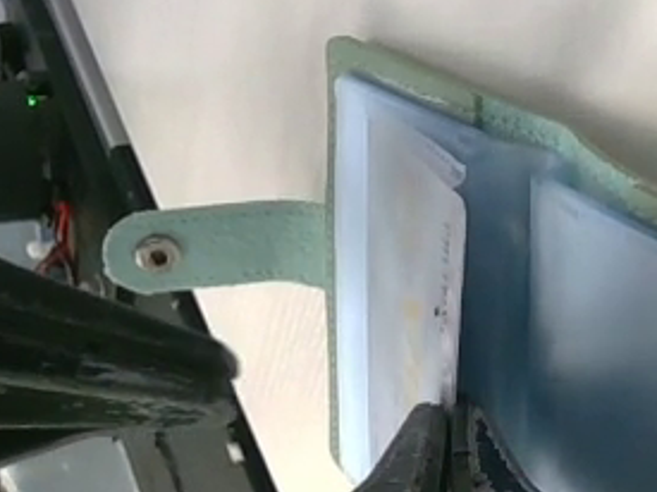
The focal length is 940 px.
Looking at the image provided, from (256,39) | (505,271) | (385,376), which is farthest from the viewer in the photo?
(256,39)

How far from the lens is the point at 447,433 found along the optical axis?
0.416 feet

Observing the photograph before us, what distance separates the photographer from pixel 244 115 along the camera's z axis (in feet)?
0.86

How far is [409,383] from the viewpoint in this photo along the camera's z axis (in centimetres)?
16.5

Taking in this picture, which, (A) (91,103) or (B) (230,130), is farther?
(A) (91,103)

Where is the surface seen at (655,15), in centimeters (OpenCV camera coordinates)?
(4.4, -3.1, 12.3)

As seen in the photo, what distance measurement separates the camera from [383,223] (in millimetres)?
174

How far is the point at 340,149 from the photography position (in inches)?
7.47

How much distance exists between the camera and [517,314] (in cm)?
13.9

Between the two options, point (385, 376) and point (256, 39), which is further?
point (256, 39)

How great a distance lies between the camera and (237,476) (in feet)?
1.02

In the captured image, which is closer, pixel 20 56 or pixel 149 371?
pixel 149 371

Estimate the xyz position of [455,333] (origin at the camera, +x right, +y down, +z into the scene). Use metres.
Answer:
(0.019, 0.013, 0.142)

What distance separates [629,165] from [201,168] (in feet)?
0.63

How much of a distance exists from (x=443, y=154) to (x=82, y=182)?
11.08 inches

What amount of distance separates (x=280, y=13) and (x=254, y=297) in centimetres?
8.4

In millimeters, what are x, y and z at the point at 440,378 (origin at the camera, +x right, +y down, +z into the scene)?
(18, 21, 149)

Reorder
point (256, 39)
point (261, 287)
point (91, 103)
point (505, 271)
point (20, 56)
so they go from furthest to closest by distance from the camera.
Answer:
point (20, 56) → point (91, 103) → point (261, 287) → point (256, 39) → point (505, 271)

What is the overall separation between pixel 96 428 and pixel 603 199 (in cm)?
9.8

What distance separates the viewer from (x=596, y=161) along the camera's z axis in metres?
0.13

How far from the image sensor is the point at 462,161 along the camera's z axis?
14.3 centimetres

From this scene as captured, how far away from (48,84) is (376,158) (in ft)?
0.96

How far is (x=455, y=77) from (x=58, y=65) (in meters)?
0.31
